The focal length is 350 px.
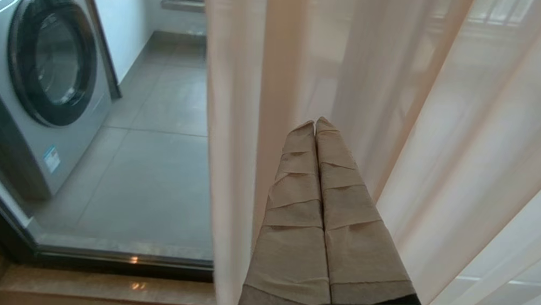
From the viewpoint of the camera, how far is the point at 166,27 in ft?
5.663

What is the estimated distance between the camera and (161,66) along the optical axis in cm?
165.3

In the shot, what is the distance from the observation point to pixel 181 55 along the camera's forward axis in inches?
67.21

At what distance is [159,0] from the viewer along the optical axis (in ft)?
5.347

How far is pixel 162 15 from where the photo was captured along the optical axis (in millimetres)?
1679

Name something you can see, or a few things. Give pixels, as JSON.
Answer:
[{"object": "sheer curtain", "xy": [424, 114]}]
